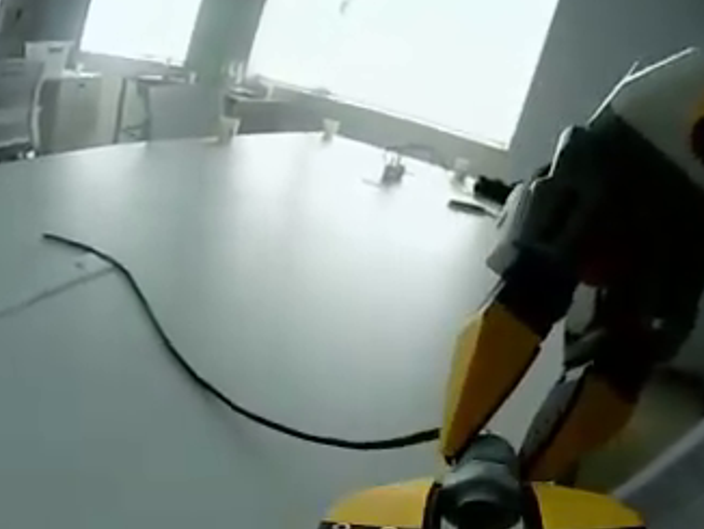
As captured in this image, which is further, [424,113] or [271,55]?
[271,55]

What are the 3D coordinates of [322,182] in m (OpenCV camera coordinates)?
(-0.083, -0.216, 1.209)

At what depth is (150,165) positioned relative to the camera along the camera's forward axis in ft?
3.360

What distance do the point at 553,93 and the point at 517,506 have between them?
2.359 meters

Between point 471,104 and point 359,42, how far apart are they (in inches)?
32.82

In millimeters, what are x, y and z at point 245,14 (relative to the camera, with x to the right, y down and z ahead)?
(-885, -1775, 2919)

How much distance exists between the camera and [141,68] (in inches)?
136.87

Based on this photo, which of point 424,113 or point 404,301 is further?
point 424,113

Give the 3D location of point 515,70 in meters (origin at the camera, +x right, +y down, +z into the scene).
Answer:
(0.819, -1.060, 2.183)

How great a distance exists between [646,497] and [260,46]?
3.315 meters

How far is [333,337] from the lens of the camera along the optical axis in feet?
1.729

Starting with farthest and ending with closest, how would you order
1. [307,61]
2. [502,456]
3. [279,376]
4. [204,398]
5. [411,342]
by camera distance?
[307,61] → [411,342] → [279,376] → [204,398] → [502,456]

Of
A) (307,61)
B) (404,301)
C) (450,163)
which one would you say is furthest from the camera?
(307,61)

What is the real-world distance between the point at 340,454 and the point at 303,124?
2702 mm

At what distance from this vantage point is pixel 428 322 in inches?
23.96

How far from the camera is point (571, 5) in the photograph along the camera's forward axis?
1874 mm

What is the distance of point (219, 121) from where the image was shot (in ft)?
4.972

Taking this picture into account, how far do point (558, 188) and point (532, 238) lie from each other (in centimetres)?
2.4

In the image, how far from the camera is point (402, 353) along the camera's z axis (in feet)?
1.726

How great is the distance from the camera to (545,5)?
200.5 centimetres

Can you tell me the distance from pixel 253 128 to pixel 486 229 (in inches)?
84.12

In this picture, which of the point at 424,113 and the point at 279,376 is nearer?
the point at 279,376

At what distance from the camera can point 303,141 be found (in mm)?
1789
